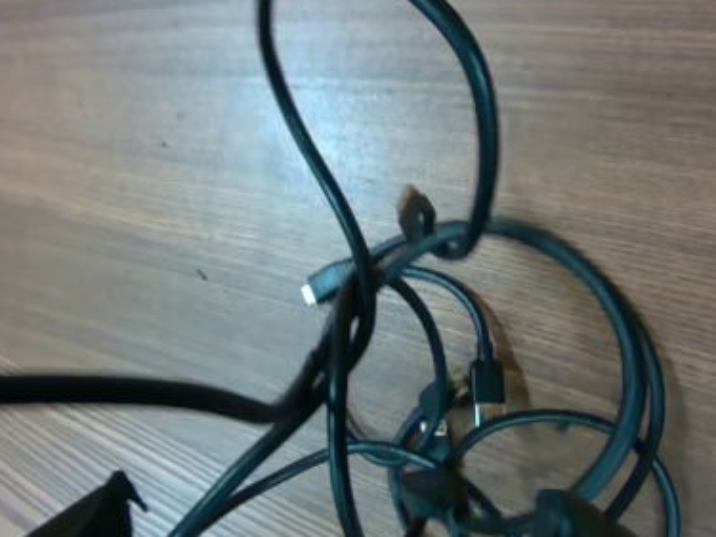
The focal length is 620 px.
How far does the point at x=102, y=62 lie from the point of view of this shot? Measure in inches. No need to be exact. 16
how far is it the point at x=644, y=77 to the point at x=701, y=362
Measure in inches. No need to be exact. 5
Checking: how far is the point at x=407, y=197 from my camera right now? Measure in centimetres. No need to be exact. 31
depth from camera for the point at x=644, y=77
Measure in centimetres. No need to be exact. 26
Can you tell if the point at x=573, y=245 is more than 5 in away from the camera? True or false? True.
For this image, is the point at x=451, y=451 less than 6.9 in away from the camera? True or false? False.
